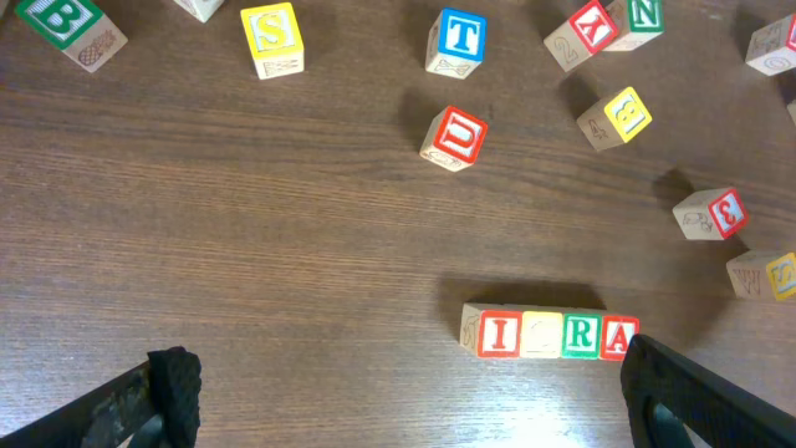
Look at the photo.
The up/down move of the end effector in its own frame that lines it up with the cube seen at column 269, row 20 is 7.6cm up.
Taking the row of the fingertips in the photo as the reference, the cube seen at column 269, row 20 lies above it.
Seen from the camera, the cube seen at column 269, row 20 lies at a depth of 23.4cm.
